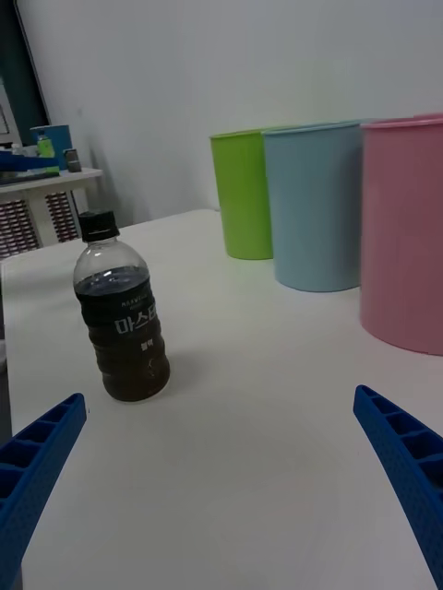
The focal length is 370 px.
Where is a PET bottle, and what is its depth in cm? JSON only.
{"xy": [122, 308], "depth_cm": 31.1}
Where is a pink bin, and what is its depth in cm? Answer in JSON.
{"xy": [406, 230], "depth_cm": 33.3}
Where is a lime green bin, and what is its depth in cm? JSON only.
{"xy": [243, 192], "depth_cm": 62.8}
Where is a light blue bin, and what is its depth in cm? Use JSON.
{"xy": [315, 203], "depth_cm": 47.1}
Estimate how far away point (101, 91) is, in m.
1.704
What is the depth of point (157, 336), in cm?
35.0
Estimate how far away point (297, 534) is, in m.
0.224
